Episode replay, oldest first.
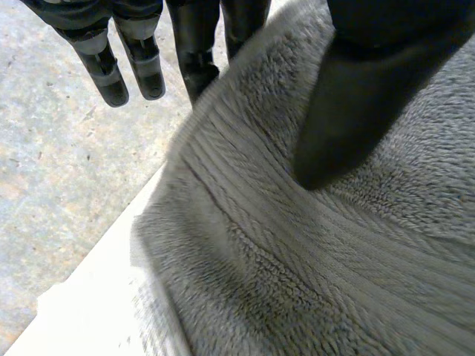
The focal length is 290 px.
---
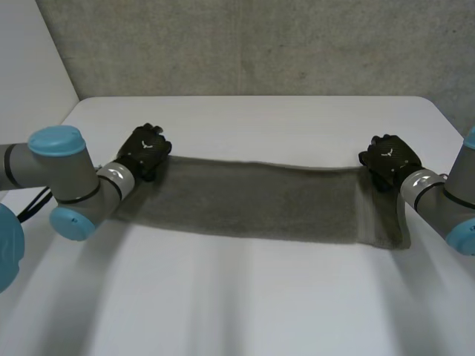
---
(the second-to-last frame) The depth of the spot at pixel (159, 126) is fifty-two centimetres.
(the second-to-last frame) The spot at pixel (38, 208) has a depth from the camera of forty-four centimetres.
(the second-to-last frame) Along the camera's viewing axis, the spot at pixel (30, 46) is forty-two centimetres out.
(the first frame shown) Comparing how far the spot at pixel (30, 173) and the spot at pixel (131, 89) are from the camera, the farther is the spot at pixel (131, 89).
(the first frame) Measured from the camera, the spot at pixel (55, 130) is forty-four centimetres away.
